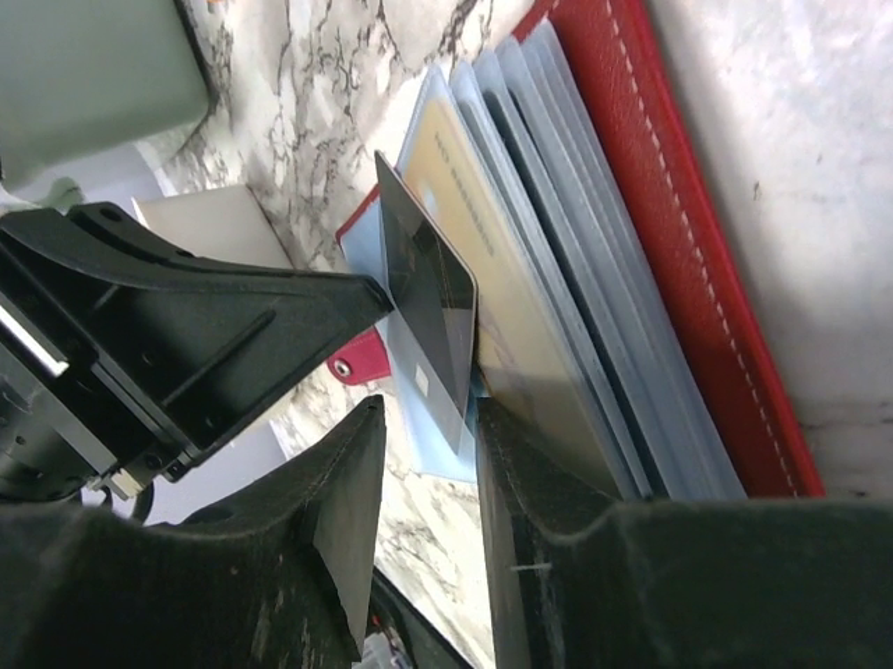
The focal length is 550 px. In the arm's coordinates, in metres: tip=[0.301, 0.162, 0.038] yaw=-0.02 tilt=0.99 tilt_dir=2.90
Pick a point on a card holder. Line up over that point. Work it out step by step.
Card holder: at (606, 35)
Going straight down, the gripper lands at: (462, 393)
Error right in the picture ≈ 0.027 m
Error up in the picture ≈ 0.093 m
Picture right, in the arm's axes = (cos(yaw), sin(yaw)) = (cos(-0.02), sin(-0.02)) = (1.000, -0.020)
Picture up, in the arm's axes = (-sin(yaw), cos(yaw)) = (0.020, 1.000)
Move = error right × picture right + error up × picture up = 0.027 × (1.000, -0.020) + 0.093 × (0.020, 1.000) = (0.029, 0.092) m
Goal = tip + move = (0.301, 0.162) + (0.029, 0.092) = (0.330, 0.254) m
Length of the move = √(0.029² + 0.092²) = 0.096 m
Lined up before moving (within 0.02 m)? 0.096 ≥ 0.02, so no
